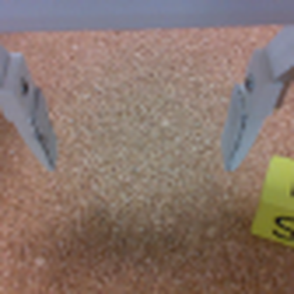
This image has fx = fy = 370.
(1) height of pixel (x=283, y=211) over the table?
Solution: About 3.1 centimeters
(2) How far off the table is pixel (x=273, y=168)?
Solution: About 3.5 centimeters
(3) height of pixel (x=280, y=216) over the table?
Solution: About 2.6 centimeters
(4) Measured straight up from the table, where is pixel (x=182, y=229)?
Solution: About 0.0 centimeters
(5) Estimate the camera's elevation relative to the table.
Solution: About 20.2 centimeters
